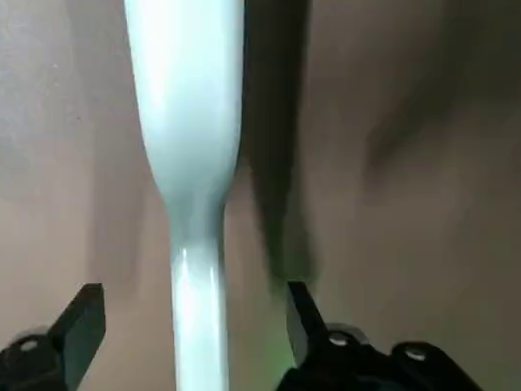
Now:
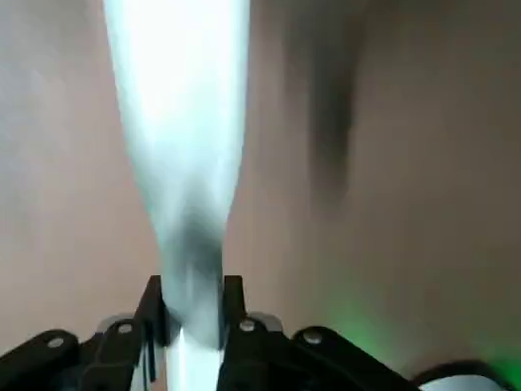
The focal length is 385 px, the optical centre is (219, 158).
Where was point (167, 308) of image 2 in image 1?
moved
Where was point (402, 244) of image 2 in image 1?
[362, 241]
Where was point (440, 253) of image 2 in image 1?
[415, 264]
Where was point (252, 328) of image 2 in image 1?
on the gripper
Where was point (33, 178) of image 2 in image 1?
out of view
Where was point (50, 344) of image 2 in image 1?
on the gripper
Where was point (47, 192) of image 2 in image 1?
out of view
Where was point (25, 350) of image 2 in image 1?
on the gripper
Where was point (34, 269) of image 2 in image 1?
out of view
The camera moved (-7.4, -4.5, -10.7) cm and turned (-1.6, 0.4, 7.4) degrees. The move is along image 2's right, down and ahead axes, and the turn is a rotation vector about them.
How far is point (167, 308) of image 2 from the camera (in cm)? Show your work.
Match in image 1: it moved, so can't triangulate
Depth: about 13.7 cm
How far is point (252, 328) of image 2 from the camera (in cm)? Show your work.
Match in image 1: it moves with the camera, so can't triangulate
Depth: about 10.6 cm
